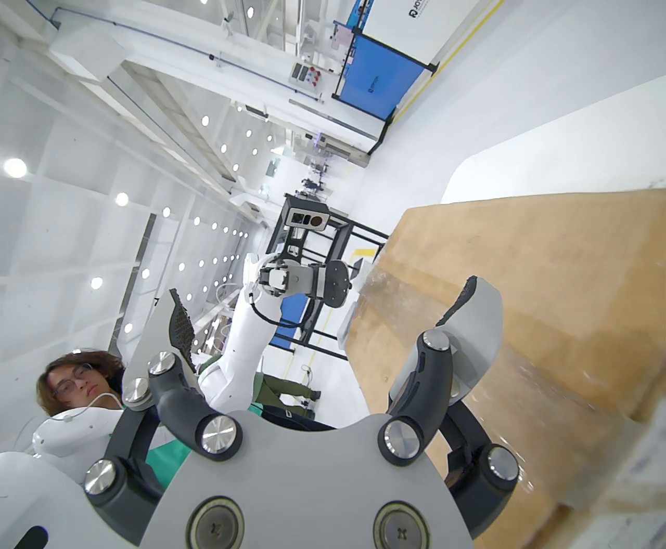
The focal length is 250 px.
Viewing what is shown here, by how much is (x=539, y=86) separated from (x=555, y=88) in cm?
15.4

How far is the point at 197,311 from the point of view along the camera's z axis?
19.650 ft

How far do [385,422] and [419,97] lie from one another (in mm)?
4364

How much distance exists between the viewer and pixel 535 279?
0.461 ft

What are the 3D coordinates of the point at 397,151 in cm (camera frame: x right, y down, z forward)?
(114.7, -168.4, 349.1)

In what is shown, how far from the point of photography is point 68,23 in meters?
2.704

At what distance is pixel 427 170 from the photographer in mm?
2331

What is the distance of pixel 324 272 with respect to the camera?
1.151ft

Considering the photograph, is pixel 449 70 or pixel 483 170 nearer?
pixel 483 170

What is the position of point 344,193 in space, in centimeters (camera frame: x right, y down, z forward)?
(58.4, -165.1, 549.7)

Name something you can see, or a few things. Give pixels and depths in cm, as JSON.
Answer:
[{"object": "box", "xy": [521, 250], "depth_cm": 15.7}, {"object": "tape", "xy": [521, 365], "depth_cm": 13.2}]

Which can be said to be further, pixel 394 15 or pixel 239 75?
pixel 239 75

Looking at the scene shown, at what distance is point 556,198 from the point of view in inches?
5.58

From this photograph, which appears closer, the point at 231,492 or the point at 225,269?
the point at 231,492

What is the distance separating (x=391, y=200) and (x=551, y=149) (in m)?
2.871

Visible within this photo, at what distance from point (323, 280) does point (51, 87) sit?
479.8 centimetres

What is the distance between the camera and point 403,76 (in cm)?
343.3

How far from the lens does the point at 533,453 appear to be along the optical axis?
0.108 metres
